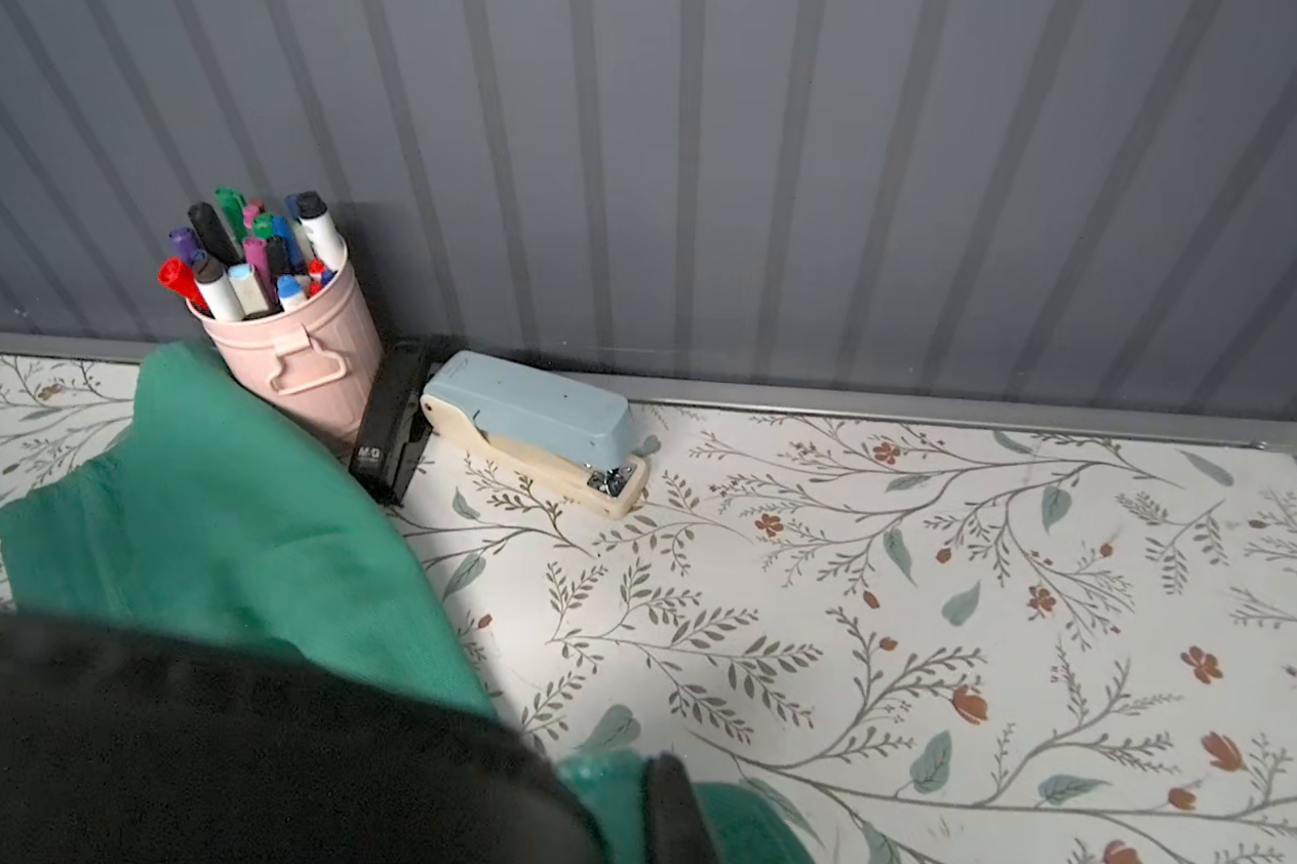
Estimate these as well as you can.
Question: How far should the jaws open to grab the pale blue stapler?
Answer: 6.7 cm

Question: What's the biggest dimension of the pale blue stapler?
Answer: 14.7 cm

